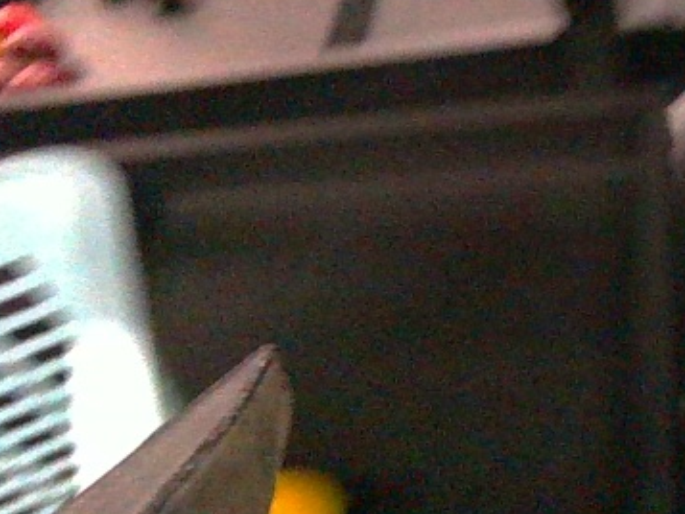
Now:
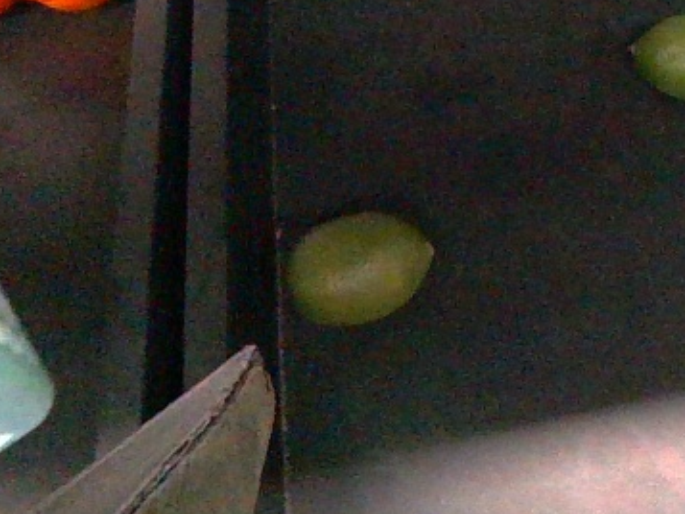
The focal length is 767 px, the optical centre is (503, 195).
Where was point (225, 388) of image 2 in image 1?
on the gripper
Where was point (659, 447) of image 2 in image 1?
out of view
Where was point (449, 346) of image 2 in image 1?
out of view
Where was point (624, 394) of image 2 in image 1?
out of view
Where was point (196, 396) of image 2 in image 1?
on the gripper
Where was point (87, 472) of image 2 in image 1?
on the gripper
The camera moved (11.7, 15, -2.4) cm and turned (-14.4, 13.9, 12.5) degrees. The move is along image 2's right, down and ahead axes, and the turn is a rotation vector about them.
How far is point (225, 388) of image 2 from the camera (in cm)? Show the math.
Match in image 1: it moves with the camera, so can't triangulate
Depth by eye ~ 8.8 cm
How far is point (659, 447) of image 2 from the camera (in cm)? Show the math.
Match in image 1: out of view, so can't triangulate
Depth by eye ~ 40.8 cm
